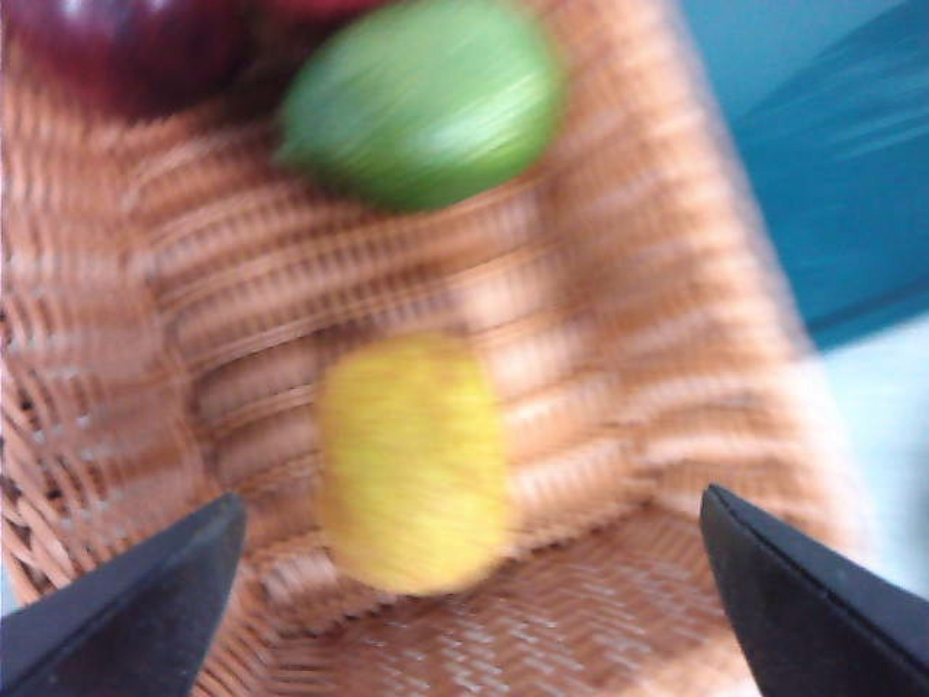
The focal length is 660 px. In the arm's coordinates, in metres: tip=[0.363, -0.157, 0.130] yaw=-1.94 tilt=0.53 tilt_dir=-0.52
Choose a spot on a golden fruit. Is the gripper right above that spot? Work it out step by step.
Golden fruit: pixel (414, 465)
Going straight down, the gripper lands at: (462, 493)
Error right in the picture ≈ -0.013 m
Error up in the picture ≈ 0.008 m
Picture right, in the arm's axes = (cos(yaw), sin(yaw)) = (cos(-1.94), sin(-1.94)) = (-0.361, -0.933)
Picture up, in the arm's axes = (-sin(yaw), cos(yaw)) = (0.933, -0.361)
Move = error right × picture right + error up × picture up = -0.013 × (-0.361, -0.933) + 0.008 × (0.933, -0.361) = (0.012, 0.009) m
Target = tip + move = (0.363, -0.157) + (0.012, 0.009) = (0.375, -0.148) m
Distance to move = √(0.012² + 0.009²) = 0.015 m
Lined up (within 0.02 m)? 0.015 < 0.02, so yes
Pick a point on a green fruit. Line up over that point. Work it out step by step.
Green fruit: pixel (423, 102)
Going straight down, the gripper lands at: (462, 493)
Error right in the picture ≈ -0.012 m
Error up in the picture ≈ 0.105 m
Picture right, in the arm's axes = (cos(yaw), sin(yaw)) = (cos(-1.94), sin(-1.94)) = (-0.361, -0.933)
Picture up, in the arm's axes = (-sin(yaw), cos(yaw)) = (0.933, -0.361)
Move = error right × picture right + error up × picture up = -0.012 × (-0.361, -0.933) + 0.105 × (0.933, -0.361) = (0.102, -0.027) m
Target = tip + move = (0.363, -0.157) + (0.102, -0.027) = (0.465, -0.184) m
Distance to move = √(0.102² + (-0.027)²) = 0.106 m
Lined up to begin with (within 0.02 m)? 0.106 ≥ 0.02, so no
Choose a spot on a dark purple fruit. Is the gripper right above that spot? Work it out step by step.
Dark purple fruit: pixel (132, 50)
Going straight down, the gripper lands at: (462, 493)
Error right in the picture ≈ -0.087 m
Error up in the picture ≈ 0.114 m
Picture right, in the arm's axes = (cos(yaw), sin(yaw)) = (cos(-1.94), sin(-1.94)) = (-0.361, -0.933)
Picture up, in the arm's axes = (-sin(yaw), cos(yaw)) = (0.933, -0.361)
Move = error right × picture right + error up × picture up = -0.087 × (-0.361, -0.933) + 0.114 × (0.933, -0.361) = (0.138, 0.040) m
Target = tip + move = (0.363, -0.157) + (0.138, 0.040) = (0.501, -0.117) m
Distance to move = √(0.138² + 0.040²) = 0.144 m
Lined up (within 0.02 m)? 0.144 ≥ 0.02, so no
